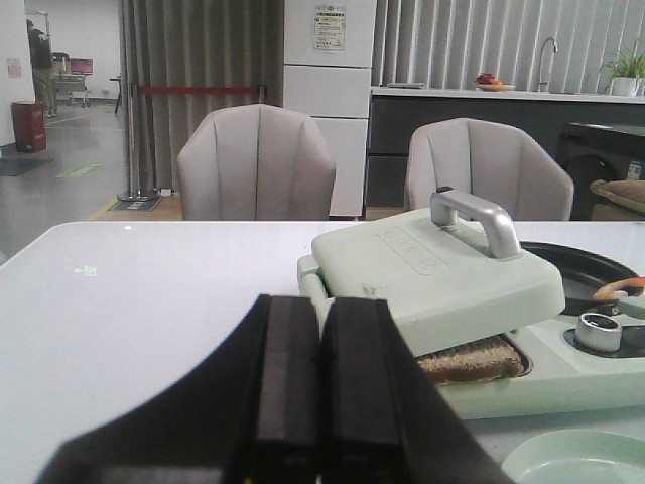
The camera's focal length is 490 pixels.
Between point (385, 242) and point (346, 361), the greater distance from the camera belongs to point (385, 242).
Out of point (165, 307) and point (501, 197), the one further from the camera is point (501, 197).
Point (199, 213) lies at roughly sixty-one inches from the camera.
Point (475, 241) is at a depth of eighteen inches.
